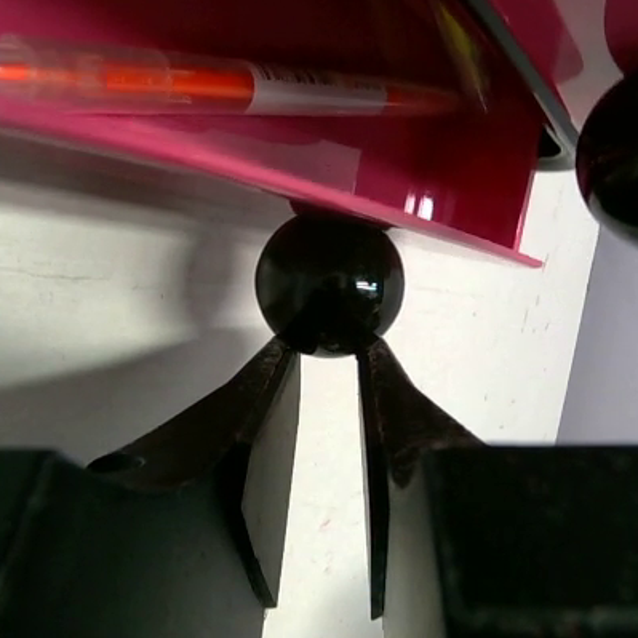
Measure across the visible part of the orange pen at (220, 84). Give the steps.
Actual size ≈ 1.0 cm
Endpoints: (218, 113), (223, 59)
Size in pixels = √((223 − 218)² + (113 − 59)²) = 54 px
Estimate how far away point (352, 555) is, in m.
0.245
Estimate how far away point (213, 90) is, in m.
0.117
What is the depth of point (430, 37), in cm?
17.4
